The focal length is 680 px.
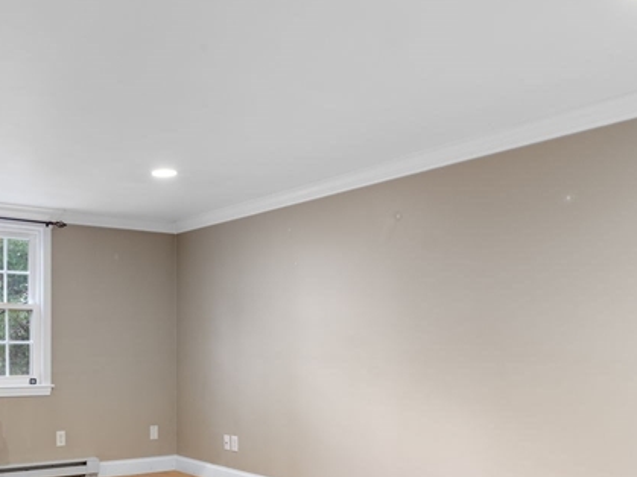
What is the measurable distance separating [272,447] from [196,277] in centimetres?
174

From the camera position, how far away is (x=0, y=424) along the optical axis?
16.3 ft

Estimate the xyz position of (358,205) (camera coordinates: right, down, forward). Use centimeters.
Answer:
(22, -19, 482)

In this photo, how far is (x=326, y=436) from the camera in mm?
4775

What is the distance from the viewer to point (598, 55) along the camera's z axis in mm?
3158

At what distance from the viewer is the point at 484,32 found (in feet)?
9.27

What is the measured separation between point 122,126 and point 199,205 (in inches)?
84.8

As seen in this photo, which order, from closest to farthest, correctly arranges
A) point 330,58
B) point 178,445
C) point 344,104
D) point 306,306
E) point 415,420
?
1. point 330,58
2. point 344,104
3. point 415,420
4. point 306,306
5. point 178,445

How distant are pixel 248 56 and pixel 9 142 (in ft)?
5.31

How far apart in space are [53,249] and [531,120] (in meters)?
3.68

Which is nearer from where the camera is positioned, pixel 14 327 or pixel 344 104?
pixel 344 104

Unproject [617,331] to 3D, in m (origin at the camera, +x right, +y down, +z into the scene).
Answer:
(1.35, 0.47, 3.59)

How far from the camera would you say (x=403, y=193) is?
457 centimetres

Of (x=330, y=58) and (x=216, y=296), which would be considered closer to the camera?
(x=330, y=58)

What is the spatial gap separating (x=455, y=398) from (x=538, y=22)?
213cm

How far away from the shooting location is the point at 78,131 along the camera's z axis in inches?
139

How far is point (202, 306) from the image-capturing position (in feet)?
19.6

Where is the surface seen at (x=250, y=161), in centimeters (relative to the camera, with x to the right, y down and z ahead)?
(-46, -47, 438)

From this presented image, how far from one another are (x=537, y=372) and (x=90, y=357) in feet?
11.7

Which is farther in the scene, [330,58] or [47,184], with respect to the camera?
[47,184]

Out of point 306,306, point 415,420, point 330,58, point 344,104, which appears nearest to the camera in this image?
point 330,58

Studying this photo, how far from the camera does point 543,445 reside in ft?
12.2

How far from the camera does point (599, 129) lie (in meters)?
3.79
